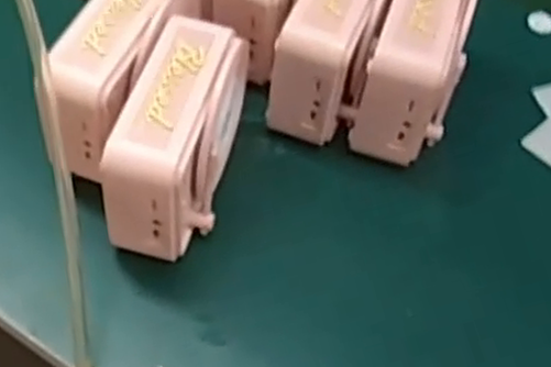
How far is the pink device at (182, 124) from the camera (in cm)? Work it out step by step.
Edges: (199, 20), (142, 255)
Actual span: about 15.0 cm
Apparent span = sqrt((199 - 142)^2 + (255 - 20)^2) = 242 px
Focal length: about 800 px
Depth = focal length * actual span / apparent span = 800 * 15.0 / 242 = 49.6 cm
